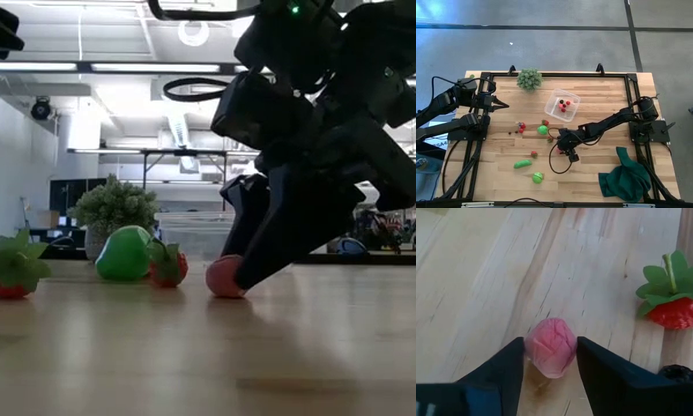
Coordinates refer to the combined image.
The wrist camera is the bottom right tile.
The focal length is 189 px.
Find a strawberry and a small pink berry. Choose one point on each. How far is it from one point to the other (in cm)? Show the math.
Strawberry: at (681, 312), depth ≈ 10.1 cm
Small pink berry: at (550, 346), depth ≈ 9.5 cm
Gap in the image plane ≈ 7.4 cm
Depth gap = 10.1 − 9.5 = 0.6 cm
Distance = √(gap in the image plane² + depth gap²) = √(7.4² + 0.6²) = 7.4 cm
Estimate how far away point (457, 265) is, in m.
0.137
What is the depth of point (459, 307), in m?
0.127
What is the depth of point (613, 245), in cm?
13.6
